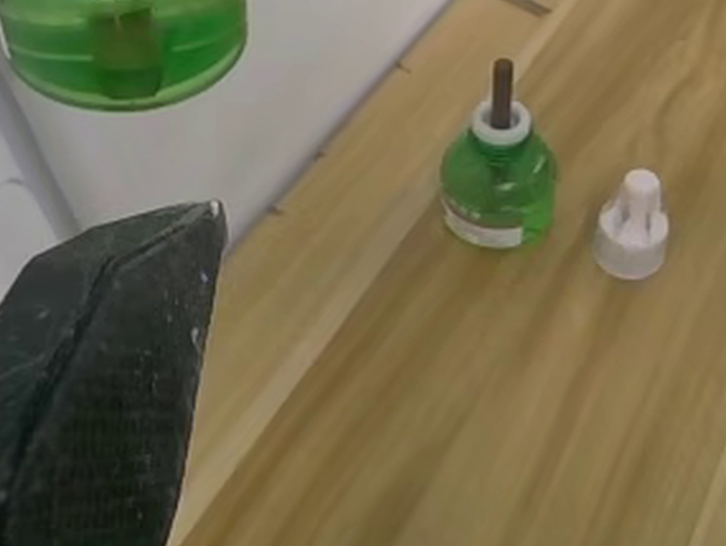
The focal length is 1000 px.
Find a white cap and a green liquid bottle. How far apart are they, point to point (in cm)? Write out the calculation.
White cap: pixel (628, 245), depth ≈ 36.1 cm
Green liquid bottle: pixel (120, 29), depth ≈ 16.4 cm
Gap across the image ≈ 12.4 cm
Depth gap = 36.1 - 16.4 = 19.7 cm
Straight-line distance = √(gap across the image² + depth gap²) = √(12.4² + 19.7²) = 23.3 cm
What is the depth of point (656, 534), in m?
0.30
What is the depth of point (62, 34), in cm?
16.4
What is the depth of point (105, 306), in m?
0.07
